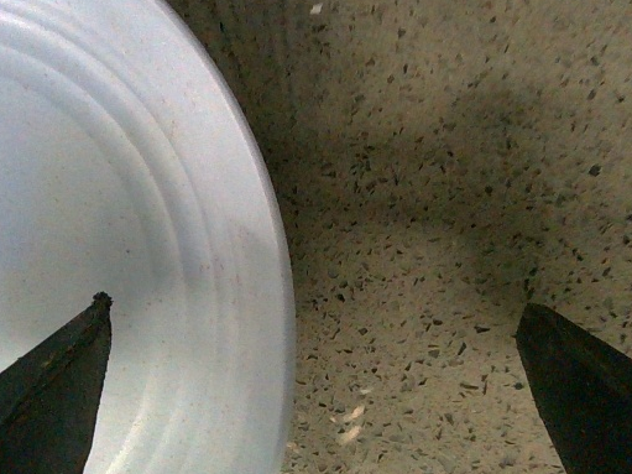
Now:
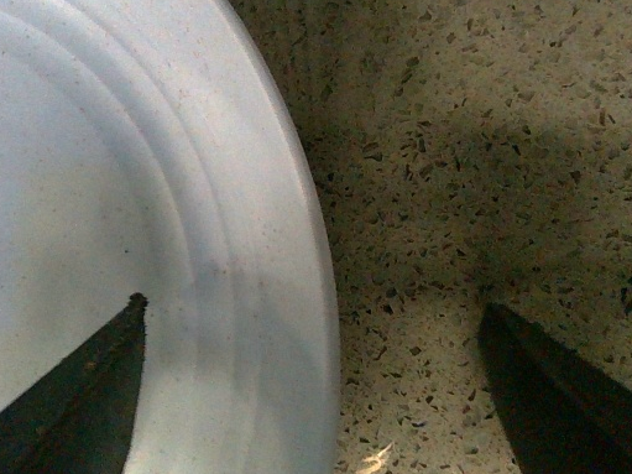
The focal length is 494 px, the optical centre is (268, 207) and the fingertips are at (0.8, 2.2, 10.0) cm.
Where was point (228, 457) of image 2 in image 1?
[210, 417]
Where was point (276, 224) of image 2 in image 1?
[249, 228]
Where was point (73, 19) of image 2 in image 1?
[85, 62]
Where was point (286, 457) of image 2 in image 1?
[256, 417]
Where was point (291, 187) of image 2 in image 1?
[259, 198]
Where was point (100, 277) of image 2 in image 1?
[106, 273]
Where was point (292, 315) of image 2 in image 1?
[260, 303]
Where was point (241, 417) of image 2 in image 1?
[221, 386]
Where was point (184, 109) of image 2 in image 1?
[176, 136]
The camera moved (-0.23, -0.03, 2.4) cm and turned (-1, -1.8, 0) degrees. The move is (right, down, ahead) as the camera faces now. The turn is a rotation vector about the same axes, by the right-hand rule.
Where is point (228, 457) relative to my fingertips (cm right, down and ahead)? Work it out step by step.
Match in image 1: (210, 417)
Lens distortion: small
Without the rotation = (210, 417) rotated by (1, 1.8, 0) degrees = (226, 406)
Disparity in y = 406 - 457 = -51 px
Pixels from centre = 406 - 207 = 199 px
Depth = (focal length * move down - pixels from centre * move ahead) / disparity = (494 * (-0.03) - 199 * 2.4) / (-51) = (-14.82 - 477.6) / (-51) = -492.42 / (-51) = 9.7 cm
Right of the camera = (x - centre x) * depth / focal length = (228 - 268) * 9.7 / 494 = -0.8 cm
Down from the camera = (y - centre y) * depth / focal length = (457 - 207) * 9.7 / 494 = 4.9 cm
Offset = (right, down, depth) - fingertips = (-0.8, 4.9, 9.7) - (0.8, 2.2, 10.0) = (-1.6, 2.7, -0.3) cm
Between the fingers? no
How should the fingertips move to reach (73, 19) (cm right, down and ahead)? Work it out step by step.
Match in image 1: (85, 62)
Lens distortion: small
Without the rotation = (85, 62) rotated by (1, 1.8, 0) degrees = (102, 54)
Disparity in y = 54 - 19 = 35 px
Pixels from centre = 54 - 207 = -153 px
Depth = (focal length * move down - pixels from centre * move ahead) / disparity = (494 * (-0.03) - (-153) * 2.4) / 35 = (-14.82 - (-367.2)) / 35 = 352.38 / 35 = 10.1 cm
Right of the camera = (x - centre x) * depth / focal length = (73 - 268) * 10.1 / 494 = -4.0 cm
Down from the camera = (y - centre y) * depth / focal length = (19 - 207) * 10.1 / 494 = -3.8 cm
Offset = (right, down, depth) - fingertips = (-4.0, -3.8, 10.1) - (0.8, 2.2, 10.0) = (-4.8, -6.0, 0.1) cm
Between the fingers? no
